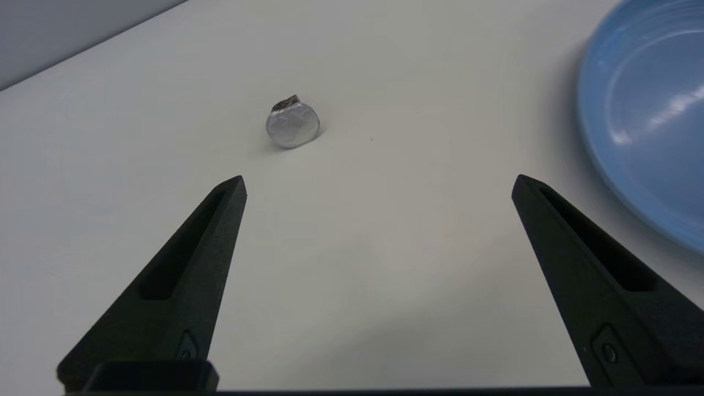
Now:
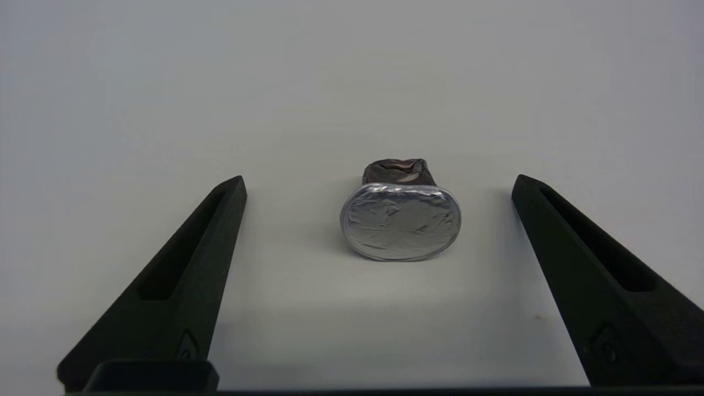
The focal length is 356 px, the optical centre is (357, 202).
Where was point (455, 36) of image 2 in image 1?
[298, 22]
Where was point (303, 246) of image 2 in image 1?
[264, 158]
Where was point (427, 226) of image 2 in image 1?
[306, 122]
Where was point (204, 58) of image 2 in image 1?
[175, 93]
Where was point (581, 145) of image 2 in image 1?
[378, 54]
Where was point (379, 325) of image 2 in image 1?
[309, 175]
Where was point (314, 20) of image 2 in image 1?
[221, 46]
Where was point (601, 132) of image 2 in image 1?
[387, 43]
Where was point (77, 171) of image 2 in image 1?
[145, 173]
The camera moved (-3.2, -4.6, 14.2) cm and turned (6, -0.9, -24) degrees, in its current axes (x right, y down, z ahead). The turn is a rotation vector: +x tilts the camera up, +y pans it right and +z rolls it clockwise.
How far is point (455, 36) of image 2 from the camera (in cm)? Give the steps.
Match in image 1: (298, 22)
Lens distortion: small
Corrected for the turn = (298, 22) rotated by (-6, 0.9, 24) degrees = (373, 59)
Parallax in x = 373 - 455 = -82 px
Pixels from centre = 373 - 357 = 16 px
Depth = (focal length · move right - pixels from centre · move ahead) / parallax = (356 · (-3.2) - 16 · 14.2) / (-82) = (-1139.2 - 227.2) / (-82) = -1366.4 / (-82) = 16.7 cm
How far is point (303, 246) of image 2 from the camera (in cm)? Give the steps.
Match in image 1: (264, 158)
Lens distortion: small
Corrected for the turn = (264, 158) rotated by (-6, 0.9, 24) degrees = (289, 162)
Parallax in y = 162 - 246 = -84 px
Pixels from centre = 162 - 202 = -40 px
Depth = (focal length · move down - pixels from centre · move ahead) / parallax = (356 · (-4.6) - (-40) · 14.2) / (-84) = (-1637.6 - (-568)) / (-84) = -1069.6 / (-84) = 12.7 cm
